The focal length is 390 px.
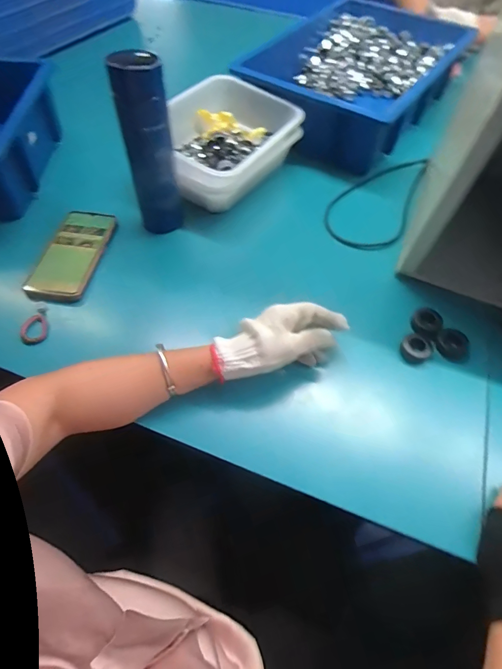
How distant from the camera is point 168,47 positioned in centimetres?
116.5

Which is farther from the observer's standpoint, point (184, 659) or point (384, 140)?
point (384, 140)

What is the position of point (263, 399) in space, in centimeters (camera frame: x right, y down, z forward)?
(1.5, 8.0, 47.7)

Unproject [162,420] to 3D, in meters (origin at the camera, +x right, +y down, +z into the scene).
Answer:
(-0.101, 0.099, 0.445)

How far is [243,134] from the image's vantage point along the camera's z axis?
705 mm

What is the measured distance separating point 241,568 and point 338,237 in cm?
50.7

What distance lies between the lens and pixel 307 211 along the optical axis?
647 millimetres

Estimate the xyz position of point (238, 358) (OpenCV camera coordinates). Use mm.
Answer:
(-14, 27, 424)

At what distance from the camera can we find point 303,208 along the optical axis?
0.65 metres

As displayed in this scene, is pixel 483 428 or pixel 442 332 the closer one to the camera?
pixel 483 428

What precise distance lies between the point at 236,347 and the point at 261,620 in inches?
13.70

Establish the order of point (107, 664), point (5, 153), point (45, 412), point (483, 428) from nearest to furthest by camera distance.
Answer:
1. point (107, 664)
2. point (45, 412)
3. point (483, 428)
4. point (5, 153)

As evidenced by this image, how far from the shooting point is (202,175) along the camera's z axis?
58.2cm

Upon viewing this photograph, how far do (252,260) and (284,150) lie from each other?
0.19 meters

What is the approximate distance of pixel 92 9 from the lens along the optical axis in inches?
45.51

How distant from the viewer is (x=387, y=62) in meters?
0.89

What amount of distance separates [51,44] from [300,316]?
3.900ft

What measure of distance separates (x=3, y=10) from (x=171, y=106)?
0.75m

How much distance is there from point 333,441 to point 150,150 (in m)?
0.45

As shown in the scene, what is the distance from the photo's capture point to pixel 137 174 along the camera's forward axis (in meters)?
0.59

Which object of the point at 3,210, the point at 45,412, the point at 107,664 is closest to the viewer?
the point at 107,664

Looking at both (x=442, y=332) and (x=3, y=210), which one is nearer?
(x=442, y=332)

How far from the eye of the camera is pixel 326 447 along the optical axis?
0.47 m
